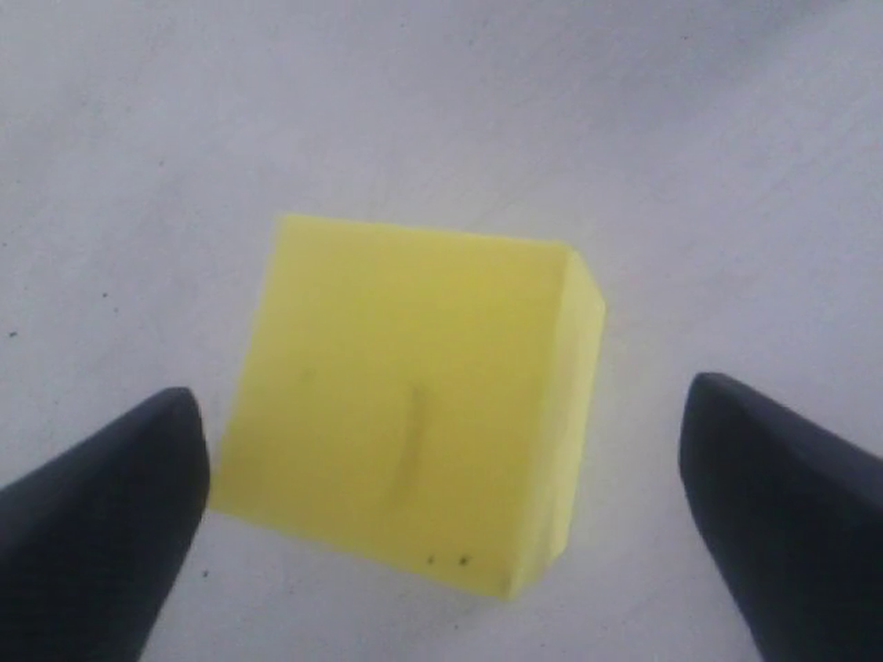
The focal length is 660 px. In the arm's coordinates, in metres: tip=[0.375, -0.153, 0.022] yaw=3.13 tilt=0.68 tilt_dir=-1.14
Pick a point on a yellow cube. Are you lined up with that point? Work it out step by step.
Yellow cube: at (402, 346)
Where the gripper would land if lowered vertically: (430, 456)
Error right in the picture ≈ -0.003 m
Error up in the picture ≈ 0.019 m
Picture right, in the arm's axes = (cos(yaw), sin(yaw)) = (cos(3.13), sin(3.13)) = (-1.000, 0.012)
Picture up, in the arm's axes = (-sin(yaw), cos(yaw)) = (-0.012, -1.000)
Move = error right * picture right + error up * picture up = -0.003 * (-1.000, 0.012) + 0.019 * (-0.012, -1.000) = (0.003, -0.019) m
Target = tip + move = (0.375, -0.153) + (0.003, -0.019) = (0.378, -0.172) m
Length of the move = sqrt(0.003^2 + (-0.019)^2) = 0.019 m
Lined up (within 0.02 m)? 0.019 < 0.02, so yes
